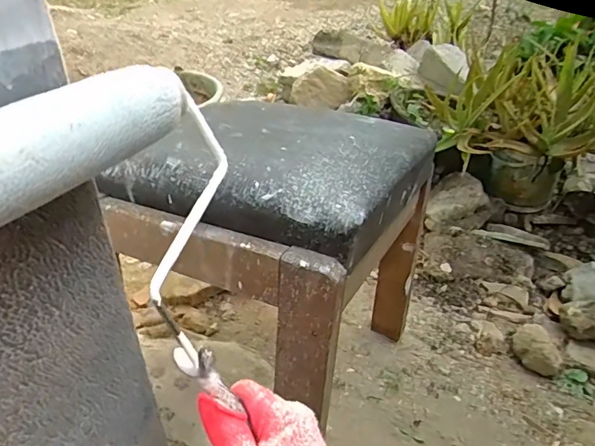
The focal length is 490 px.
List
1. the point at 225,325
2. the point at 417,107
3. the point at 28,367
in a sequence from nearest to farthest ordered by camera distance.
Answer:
1. the point at 28,367
2. the point at 225,325
3. the point at 417,107

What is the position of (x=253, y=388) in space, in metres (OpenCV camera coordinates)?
(-0.030, 0.113, 0.333)

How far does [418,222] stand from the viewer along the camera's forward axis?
2.618ft

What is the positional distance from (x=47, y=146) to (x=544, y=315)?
40.23 inches

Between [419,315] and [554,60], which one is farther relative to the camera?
[554,60]

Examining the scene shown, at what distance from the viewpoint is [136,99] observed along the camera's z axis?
299 mm

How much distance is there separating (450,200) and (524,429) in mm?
621

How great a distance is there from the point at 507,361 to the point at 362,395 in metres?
0.292

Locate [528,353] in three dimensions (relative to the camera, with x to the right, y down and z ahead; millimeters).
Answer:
(408, 230, 871)

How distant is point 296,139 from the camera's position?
593 millimetres

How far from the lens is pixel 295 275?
46.3cm

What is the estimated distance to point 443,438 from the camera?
726 mm

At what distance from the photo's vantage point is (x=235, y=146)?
55.8cm

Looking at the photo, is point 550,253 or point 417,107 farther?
point 417,107

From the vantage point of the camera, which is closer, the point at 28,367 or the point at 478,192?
the point at 28,367

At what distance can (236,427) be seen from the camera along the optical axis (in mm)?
308

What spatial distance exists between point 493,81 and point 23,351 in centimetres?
122.6

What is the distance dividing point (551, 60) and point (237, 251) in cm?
118.9

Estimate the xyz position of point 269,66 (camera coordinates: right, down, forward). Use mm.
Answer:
(-143, -798, 2480)

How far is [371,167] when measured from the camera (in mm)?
538

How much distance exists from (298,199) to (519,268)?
794 mm

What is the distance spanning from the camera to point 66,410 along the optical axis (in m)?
0.411

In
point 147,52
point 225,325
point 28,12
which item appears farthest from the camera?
point 147,52
